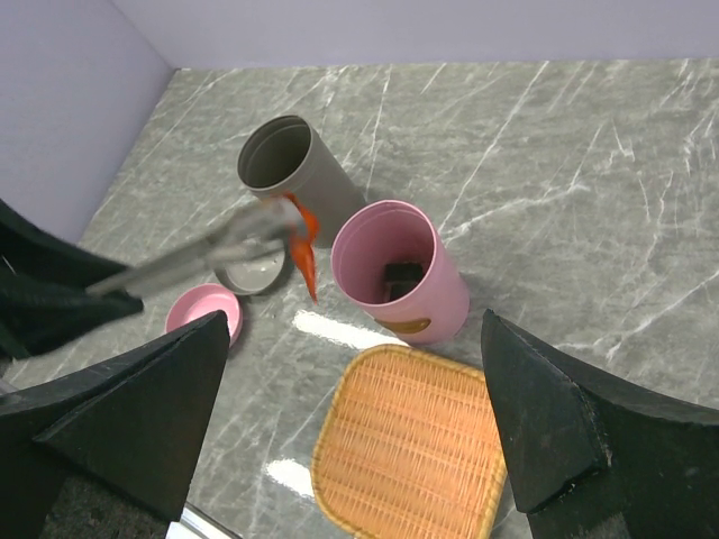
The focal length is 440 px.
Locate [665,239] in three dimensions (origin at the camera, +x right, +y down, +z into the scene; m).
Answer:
(0.315, -0.029, 0.463)

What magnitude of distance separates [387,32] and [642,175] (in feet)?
1.375

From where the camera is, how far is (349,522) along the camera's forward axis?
45.2 centimetres

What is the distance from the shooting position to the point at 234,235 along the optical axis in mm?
325

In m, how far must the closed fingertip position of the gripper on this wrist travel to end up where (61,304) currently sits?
0.260

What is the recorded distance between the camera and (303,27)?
72.8cm

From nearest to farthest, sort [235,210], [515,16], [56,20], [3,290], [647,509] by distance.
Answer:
[647,509], [3,290], [515,16], [235,210], [56,20]

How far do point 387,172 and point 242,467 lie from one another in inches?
17.20

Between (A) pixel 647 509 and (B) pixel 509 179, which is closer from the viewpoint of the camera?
(A) pixel 647 509

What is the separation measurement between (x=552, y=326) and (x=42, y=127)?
0.915 meters

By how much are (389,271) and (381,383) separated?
129 mm

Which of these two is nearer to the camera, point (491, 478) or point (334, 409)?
point (491, 478)

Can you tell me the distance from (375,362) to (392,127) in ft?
1.173

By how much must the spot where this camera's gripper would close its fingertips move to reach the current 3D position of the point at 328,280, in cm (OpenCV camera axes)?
(-4.8, -0.1, 45.4)

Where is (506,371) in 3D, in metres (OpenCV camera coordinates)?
(0.038, 0.028, 0.120)

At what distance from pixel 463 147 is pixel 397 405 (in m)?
0.352

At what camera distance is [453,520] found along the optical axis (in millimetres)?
423

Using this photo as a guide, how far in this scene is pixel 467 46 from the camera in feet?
2.100

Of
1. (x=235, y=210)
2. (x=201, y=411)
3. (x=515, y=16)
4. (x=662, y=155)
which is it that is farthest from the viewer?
(x=235, y=210)

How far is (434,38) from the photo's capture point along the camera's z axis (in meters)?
0.649

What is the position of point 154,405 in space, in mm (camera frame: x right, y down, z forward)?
(-48, 31, 99)

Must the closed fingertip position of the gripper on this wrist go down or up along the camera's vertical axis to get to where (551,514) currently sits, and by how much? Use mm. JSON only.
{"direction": "down", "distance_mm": 33}

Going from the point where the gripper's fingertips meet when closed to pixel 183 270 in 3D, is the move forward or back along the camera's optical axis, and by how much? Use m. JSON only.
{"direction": "forward", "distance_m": 0.191}

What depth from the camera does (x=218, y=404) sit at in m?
0.592

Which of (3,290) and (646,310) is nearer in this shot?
(3,290)

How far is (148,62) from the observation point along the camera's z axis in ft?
3.103

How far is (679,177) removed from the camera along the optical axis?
0.482 metres
